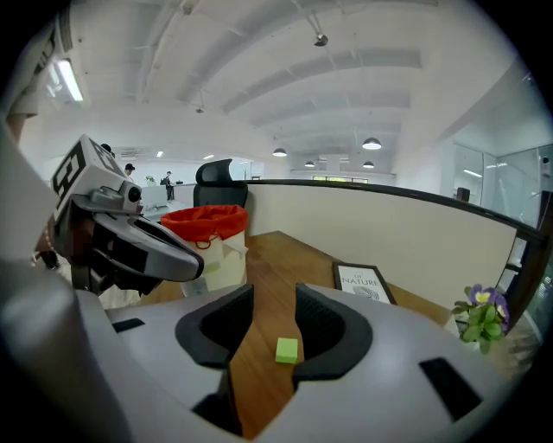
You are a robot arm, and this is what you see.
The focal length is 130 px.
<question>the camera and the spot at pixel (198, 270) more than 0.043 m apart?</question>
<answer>yes</answer>
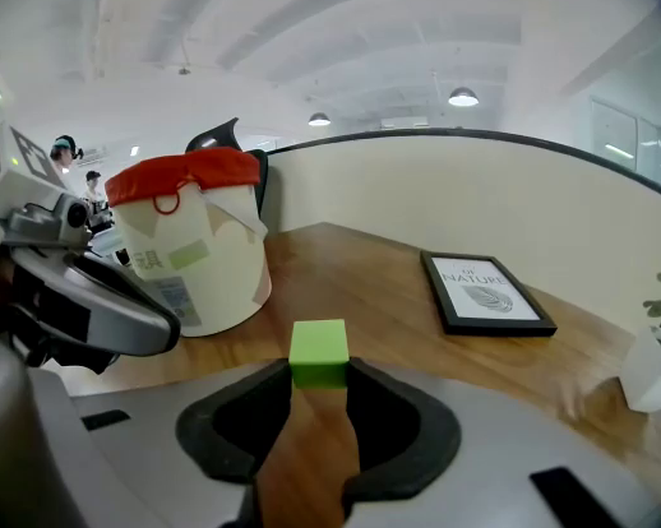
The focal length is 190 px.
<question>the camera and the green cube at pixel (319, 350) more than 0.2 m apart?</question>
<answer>no</answer>
